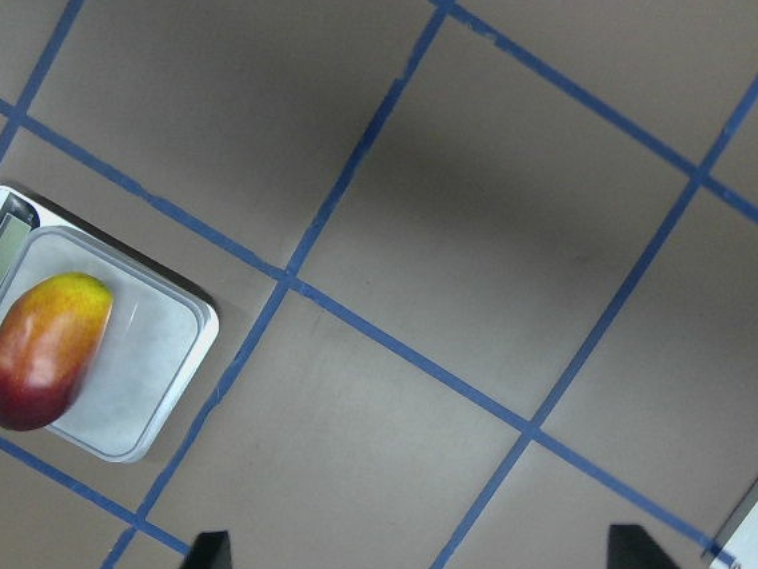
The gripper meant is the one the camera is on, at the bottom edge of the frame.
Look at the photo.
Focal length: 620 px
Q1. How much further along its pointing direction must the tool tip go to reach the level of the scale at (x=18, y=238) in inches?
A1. 12.5 inches.

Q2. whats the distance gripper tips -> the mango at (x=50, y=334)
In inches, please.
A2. 13.0 inches.

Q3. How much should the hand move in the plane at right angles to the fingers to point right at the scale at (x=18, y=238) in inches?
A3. 11.0 inches left, 3.3 inches up.

